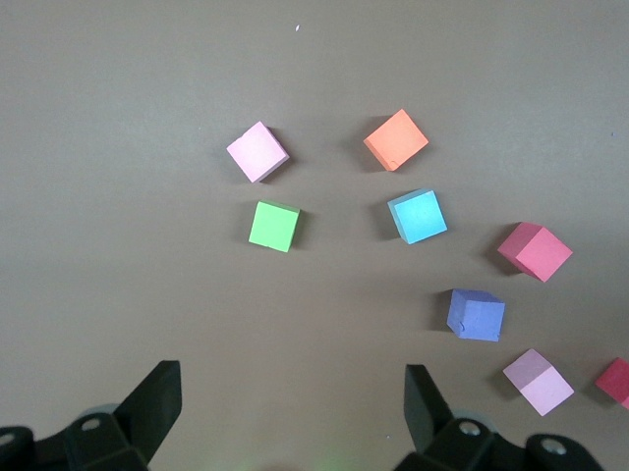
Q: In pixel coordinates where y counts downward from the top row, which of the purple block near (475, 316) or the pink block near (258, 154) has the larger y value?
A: the purple block
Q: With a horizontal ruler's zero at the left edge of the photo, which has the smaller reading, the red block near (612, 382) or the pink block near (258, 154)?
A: the pink block
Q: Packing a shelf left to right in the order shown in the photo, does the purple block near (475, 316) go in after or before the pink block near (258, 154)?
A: after
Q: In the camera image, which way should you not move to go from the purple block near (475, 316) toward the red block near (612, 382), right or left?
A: left
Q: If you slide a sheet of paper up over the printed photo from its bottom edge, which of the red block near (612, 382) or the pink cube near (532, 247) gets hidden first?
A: the red block
